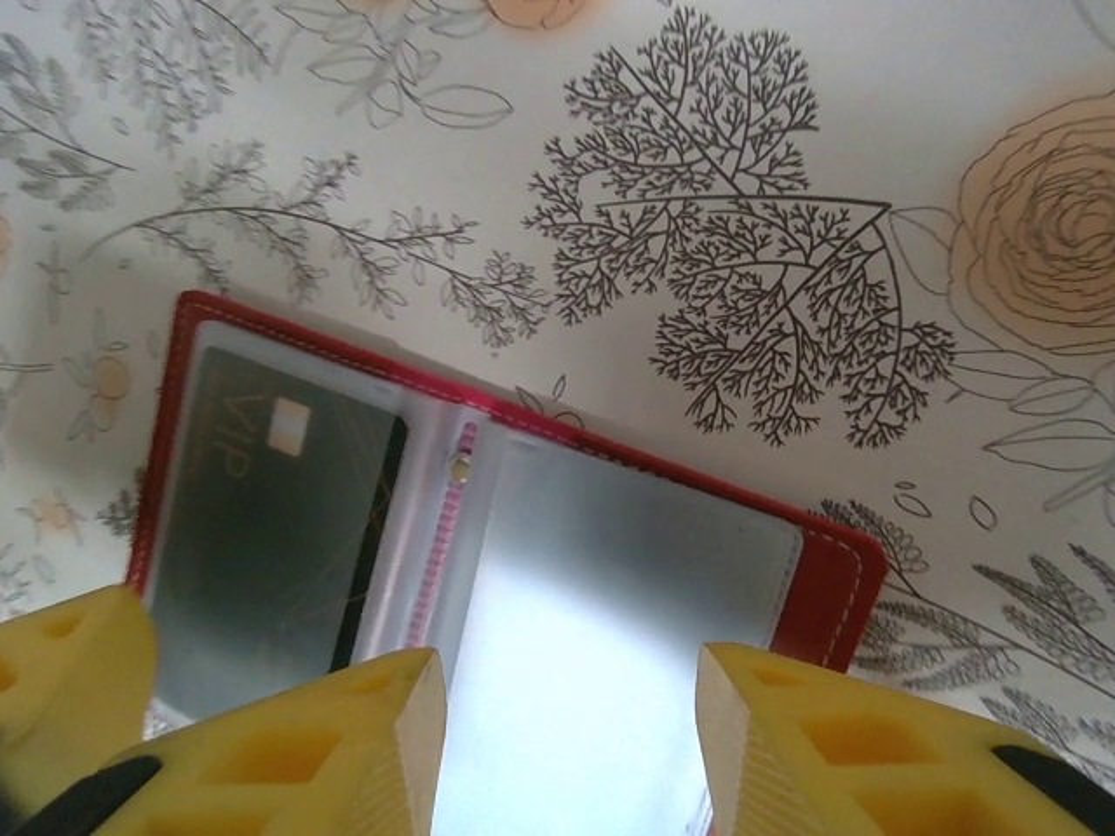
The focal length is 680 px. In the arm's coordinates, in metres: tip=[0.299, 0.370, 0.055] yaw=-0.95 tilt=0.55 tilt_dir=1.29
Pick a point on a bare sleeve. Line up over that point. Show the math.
Bare sleeve: pixel (628, 610)
Where the gripper would land: (638, 602)
Offset right in the picture ≈ -0.002 m
Offset up in the picture ≈ -0.001 m
Picture right, in the arm's axes = (cos(yaw), sin(yaw)) = (cos(-0.95), sin(-0.95)) = (0.582, -0.813)
Picture up, in the arm's axes = (-sin(yaw), cos(yaw)) = (0.813, 0.582)
Move = offset right * picture right + offset up * picture up = -0.002 * (0.582, -0.813) + (-0.001) * (0.813, 0.582) = (-0.002, 0.001) m
New position = tip + move = (0.299, 0.370) + (-0.002, 0.001) = (0.297, 0.371) m
Length of the move = sqrt((-0.002)^2 + 0.001^2) = 0.002 m
Already lined up (within 0.02 m)? 0.002 < 0.02, so yes
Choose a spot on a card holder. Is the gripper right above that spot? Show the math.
Card holder: pixel (845, 593)
Where the gripper would land: (638, 602)
Offset right in the picture ≈ 0.037 m
Offset up in the picture ≈ 0.005 m
Picture right, in the arm's axes = (cos(yaw), sin(yaw)) = (cos(-0.95), sin(-0.95)) = (0.582, -0.813)
Picture up, in the arm's axes = (-sin(yaw), cos(yaw)) = (0.813, 0.582)
Move = offset right * picture right + offset up * picture up = 0.037 * (0.582, -0.813) + 0.005 * (0.813, 0.582) = (0.026, -0.027) m
New position = tip + move = (0.299, 0.370) + (0.026, -0.027) = (0.325, 0.343) m
Length of the move = sqrt(0.026^2 + (-0.027)^2) = 0.037 m
Lined up (within 0.02 m)? 0.037 >= 0.02, so no
